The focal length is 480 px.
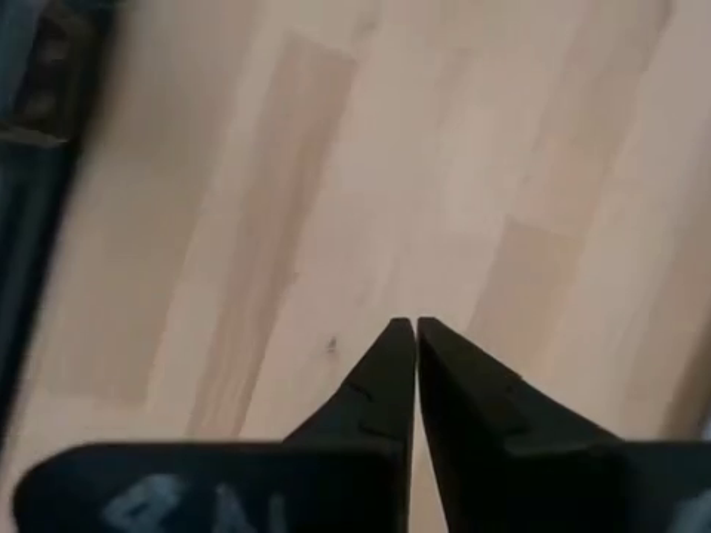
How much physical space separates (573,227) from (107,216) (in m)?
0.218

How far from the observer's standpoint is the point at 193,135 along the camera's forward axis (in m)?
0.196

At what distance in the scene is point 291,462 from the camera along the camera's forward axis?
0.034 meters

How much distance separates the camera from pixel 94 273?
0.196m

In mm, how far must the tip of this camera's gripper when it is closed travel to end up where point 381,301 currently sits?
116

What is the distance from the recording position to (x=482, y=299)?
9.31 inches

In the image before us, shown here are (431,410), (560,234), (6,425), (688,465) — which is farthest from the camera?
(560,234)

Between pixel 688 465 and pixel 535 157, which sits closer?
pixel 688 465

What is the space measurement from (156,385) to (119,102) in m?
0.118

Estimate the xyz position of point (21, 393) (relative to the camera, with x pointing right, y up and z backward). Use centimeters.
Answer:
(-13.8, -5.2, -19.7)

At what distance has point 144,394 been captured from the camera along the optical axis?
0.683 feet

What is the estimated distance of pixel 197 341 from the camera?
0.687 ft

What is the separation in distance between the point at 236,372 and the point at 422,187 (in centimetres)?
12.0

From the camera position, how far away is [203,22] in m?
0.191

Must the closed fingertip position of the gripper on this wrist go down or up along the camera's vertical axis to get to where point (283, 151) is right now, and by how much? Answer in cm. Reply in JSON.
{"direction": "up", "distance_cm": 6.8}

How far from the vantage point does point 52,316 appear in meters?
0.195

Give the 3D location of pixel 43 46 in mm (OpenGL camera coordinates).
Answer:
(-109, 77, -168)

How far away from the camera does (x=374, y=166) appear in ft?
0.704

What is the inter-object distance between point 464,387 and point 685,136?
9.95 inches

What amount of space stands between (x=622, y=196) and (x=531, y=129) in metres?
0.065

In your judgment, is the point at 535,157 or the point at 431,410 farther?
the point at 535,157

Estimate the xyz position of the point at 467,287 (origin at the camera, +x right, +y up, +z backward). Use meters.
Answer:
(0.055, -0.011, -0.234)

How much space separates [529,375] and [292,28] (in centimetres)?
20.2

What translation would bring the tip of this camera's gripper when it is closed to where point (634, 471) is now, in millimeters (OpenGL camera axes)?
(8, 4, 74)

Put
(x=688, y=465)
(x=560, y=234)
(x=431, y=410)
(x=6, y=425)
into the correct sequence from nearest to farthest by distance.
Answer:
(x=688, y=465) < (x=431, y=410) < (x=6, y=425) < (x=560, y=234)

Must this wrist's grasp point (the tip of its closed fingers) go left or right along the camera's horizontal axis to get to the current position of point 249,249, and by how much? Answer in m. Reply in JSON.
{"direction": "left", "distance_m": 0.058}
